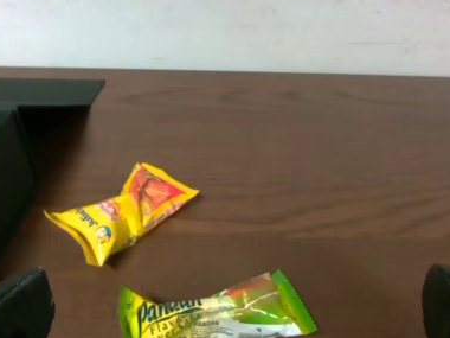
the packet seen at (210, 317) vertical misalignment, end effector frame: down 12.4 cm
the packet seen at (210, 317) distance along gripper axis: 10.8 cm
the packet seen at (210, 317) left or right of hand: left
